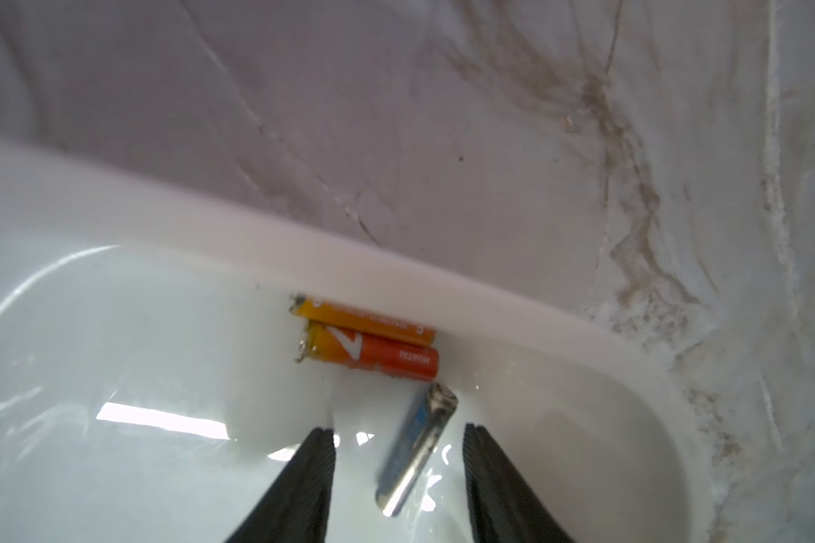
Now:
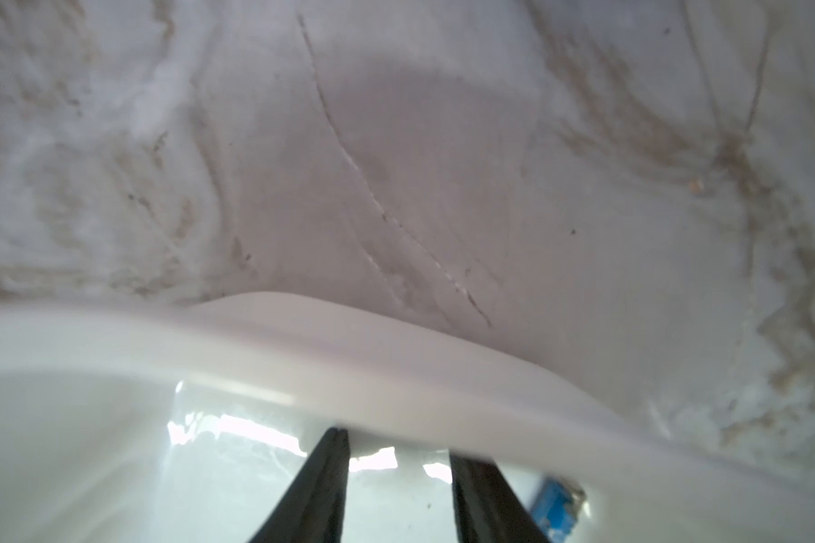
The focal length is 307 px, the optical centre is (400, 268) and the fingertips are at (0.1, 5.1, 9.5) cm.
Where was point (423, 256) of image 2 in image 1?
[309, 178]
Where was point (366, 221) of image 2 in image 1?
[239, 134]
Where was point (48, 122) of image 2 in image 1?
out of view
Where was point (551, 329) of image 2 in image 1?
[441, 255]
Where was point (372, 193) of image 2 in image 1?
[245, 101]
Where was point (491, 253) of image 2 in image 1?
[382, 176]
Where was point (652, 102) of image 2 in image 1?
[530, 34]
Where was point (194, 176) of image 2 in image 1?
out of view
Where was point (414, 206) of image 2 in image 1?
[295, 120]
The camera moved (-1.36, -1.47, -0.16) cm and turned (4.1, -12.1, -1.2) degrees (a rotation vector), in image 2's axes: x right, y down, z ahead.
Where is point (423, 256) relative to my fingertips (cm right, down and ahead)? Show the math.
Same point in image 1: (309, 178)
Lens distortion: small, but non-square pixels can throw off triangulation
Estimated depth ≈ 9.4 cm
Right of the camera = (x − centre x) × depth ÷ focal length = (423 − 400) × 9.4 ÷ 307 = 0.7 cm
Down from the camera = (y − centre y) × depth ÷ focal length = (256 − 268) × 9.4 ÷ 307 = -0.4 cm
Offset = (right, down, depth) − fingertips = (0.7, -0.4, 9.4) − (0.1, 5.1, 9.5) = (0.6, -5.5, -0.1) cm
Between the fingers? no
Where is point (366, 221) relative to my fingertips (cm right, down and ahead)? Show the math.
Same point in image 1: (239, 134)
Lens distortion: small
Without the rotation = (239, 134) rotated by (-4.1, 12.1, 1.2) degrees = (320, 166)
Shift in y = 166 − 221 = -55 px
Pixels from centre = 166 − 268 = -102 px
Depth = (focal length × move down − pixels from centre × move ahead) ÷ shift = (307 × (-1.47) − (-102) × (-0.16)) ÷ (-55) = (-451.29 − 16.32) ÷ (-55) = -467.61 ÷ (-55) = 8.5 cm
Right of the camera = (x − centre x) × depth ÷ focal length = (366 − 400) × 8.5 ÷ 307 = -0.9 cm
Down from the camera = (y − centre y) × depth ÷ focal length = (221 − 268) × 8.5 ÷ 307 = -1.3 cm
Offset = (right, down, depth) − fingertips = (-0.9, -1.3, 8.5) − (0.1, 5.1, 9.5) = (-1.0, -6.4, -1.0) cm
Between the fingers? no
